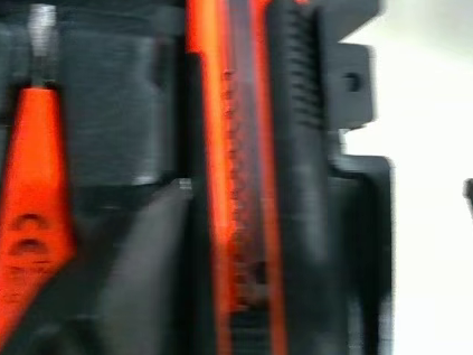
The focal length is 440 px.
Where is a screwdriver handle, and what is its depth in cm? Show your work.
Position in the image: (305, 265)
Opposite edges: (262, 195), (328, 190)
Size in pixels = sqrt((328 - 262)^2 + (195 - 190)^2) = 66 px
Actual size ≈ 1.7 cm
Distance = focal length * actual size / size in pixels = 440 * 1.7 / 66 = 11.3 cm
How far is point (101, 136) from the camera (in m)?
0.101
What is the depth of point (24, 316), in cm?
6.3
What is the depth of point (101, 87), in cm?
10.3
